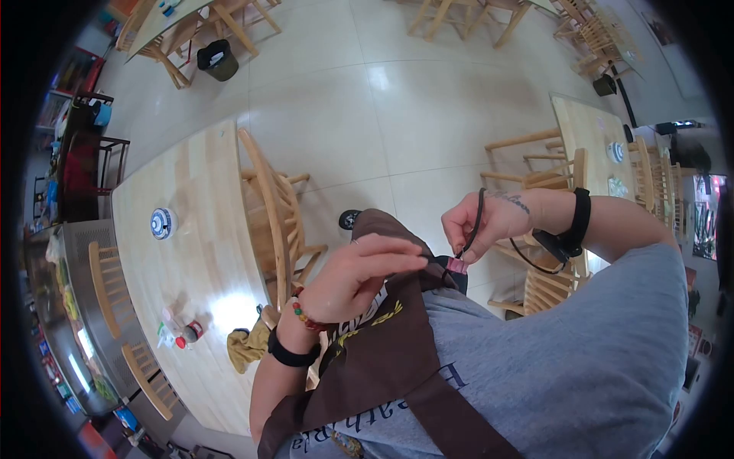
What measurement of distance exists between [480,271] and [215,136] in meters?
1.659

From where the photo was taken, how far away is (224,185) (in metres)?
0.588

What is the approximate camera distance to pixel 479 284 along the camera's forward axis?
153.1 centimetres

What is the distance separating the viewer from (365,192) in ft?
4.459

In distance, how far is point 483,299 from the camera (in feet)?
5.041

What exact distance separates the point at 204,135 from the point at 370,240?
70.8 cm

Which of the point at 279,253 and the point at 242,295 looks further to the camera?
the point at 242,295

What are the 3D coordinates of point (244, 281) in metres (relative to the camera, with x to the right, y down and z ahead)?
(-0.401, 0.130, 0.634)

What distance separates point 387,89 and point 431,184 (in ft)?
2.281

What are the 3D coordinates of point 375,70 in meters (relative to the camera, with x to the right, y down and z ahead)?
(-0.006, -1.125, 1.280)

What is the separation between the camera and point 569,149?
0.675 m

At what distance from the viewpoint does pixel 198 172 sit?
57.2 cm

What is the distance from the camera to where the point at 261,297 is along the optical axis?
633mm

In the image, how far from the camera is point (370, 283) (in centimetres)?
25.2

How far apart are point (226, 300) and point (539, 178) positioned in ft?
4.572

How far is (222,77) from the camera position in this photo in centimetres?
110.6

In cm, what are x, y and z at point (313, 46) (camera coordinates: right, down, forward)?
(-45.4, -141.2, 124.8)

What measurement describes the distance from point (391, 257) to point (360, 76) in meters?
1.522

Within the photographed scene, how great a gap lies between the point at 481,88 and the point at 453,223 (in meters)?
1.753
